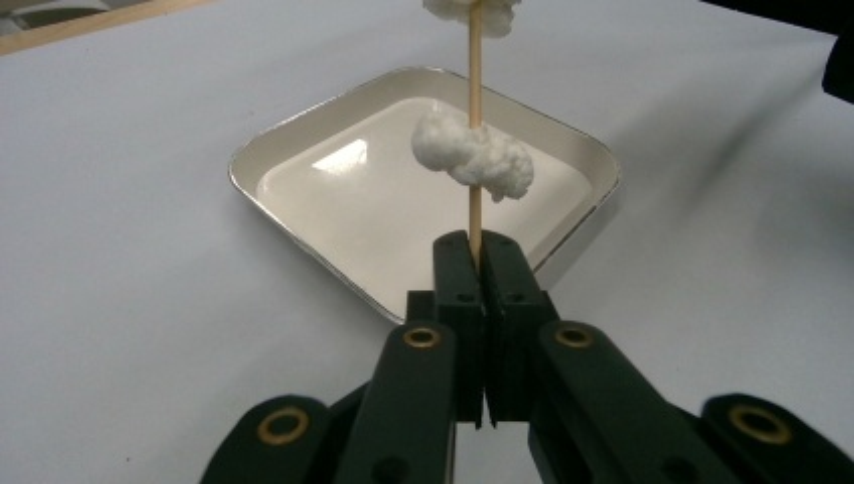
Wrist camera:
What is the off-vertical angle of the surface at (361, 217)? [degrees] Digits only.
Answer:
89
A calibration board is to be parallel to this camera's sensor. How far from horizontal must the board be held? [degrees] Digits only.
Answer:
42
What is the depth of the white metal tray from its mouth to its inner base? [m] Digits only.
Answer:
0.015
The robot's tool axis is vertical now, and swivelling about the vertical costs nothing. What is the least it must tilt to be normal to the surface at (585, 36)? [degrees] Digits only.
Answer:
0
